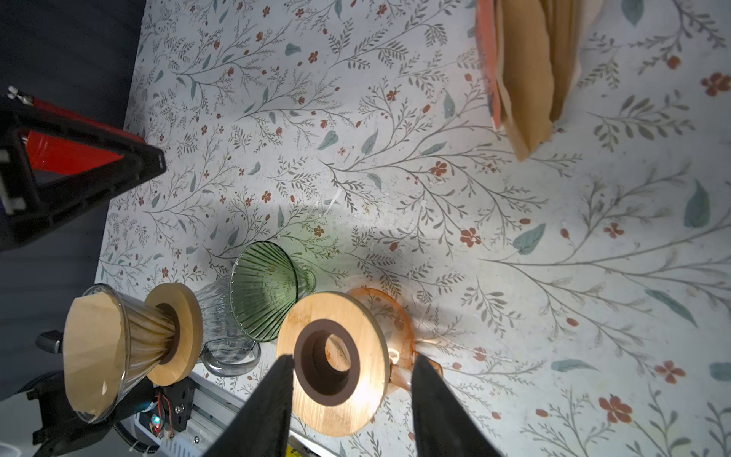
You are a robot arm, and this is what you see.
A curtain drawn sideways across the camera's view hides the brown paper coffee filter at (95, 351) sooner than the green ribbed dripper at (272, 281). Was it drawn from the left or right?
left
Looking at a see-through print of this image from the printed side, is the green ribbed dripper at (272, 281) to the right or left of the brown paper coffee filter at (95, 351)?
right
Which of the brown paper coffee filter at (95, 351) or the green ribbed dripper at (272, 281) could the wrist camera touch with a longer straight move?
the green ribbed dripper
